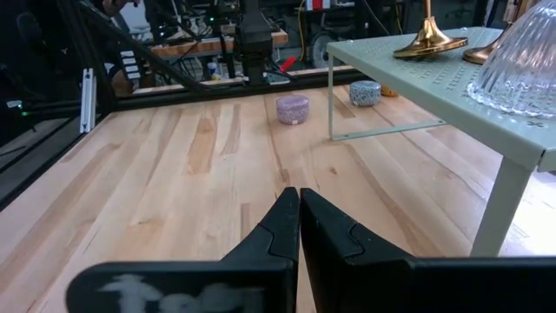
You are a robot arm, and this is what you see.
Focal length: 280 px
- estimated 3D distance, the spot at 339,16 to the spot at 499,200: 393cm
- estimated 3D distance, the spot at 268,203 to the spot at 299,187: 5cm
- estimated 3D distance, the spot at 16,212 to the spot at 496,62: 52cm
